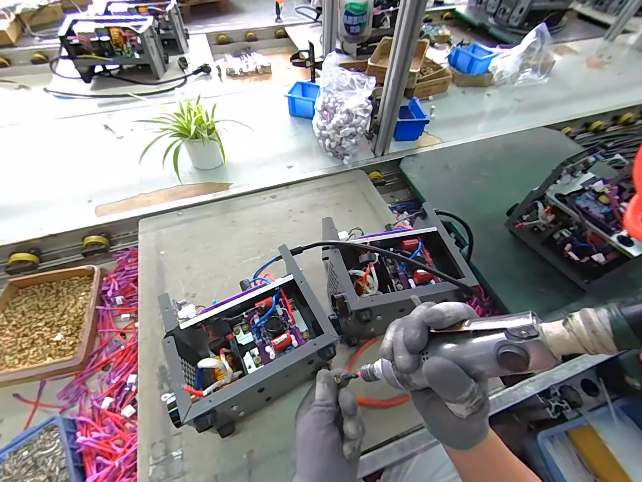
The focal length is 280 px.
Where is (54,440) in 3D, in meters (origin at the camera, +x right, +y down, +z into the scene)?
(-0.435, 0.325, 0.462)

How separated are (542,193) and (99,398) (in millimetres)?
941

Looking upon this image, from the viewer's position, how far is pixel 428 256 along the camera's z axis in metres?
0.491

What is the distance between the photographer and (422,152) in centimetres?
86.5

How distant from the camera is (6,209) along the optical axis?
0.695 m

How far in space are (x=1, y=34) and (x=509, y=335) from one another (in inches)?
80.79

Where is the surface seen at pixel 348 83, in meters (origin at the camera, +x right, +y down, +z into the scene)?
(0.072, -0.420, 0.755)

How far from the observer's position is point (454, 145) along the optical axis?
867 millimetres

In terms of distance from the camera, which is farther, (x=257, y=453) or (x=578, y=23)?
(x=578, y=23)

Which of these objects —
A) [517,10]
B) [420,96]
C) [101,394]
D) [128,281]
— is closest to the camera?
[101,394]

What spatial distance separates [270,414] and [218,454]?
0.296ft

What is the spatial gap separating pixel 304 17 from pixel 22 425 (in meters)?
1.822

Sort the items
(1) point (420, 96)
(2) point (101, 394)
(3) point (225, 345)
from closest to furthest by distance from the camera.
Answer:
(3) point (225, 345) → (2) point (101, 394) → (1) point (420, 96)

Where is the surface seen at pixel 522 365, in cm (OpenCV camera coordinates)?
(14.1, 8.7, 19.8)

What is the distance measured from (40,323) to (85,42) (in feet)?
3.192

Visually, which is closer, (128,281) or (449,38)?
(128,281)

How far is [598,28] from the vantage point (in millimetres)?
1447

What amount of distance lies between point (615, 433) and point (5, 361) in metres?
1.111

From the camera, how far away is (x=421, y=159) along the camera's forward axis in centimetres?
84.0

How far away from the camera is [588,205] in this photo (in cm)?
53.3

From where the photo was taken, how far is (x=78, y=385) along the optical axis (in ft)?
1.773

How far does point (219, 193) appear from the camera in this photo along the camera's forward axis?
29.01 inches

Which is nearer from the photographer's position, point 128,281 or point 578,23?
point 128,281
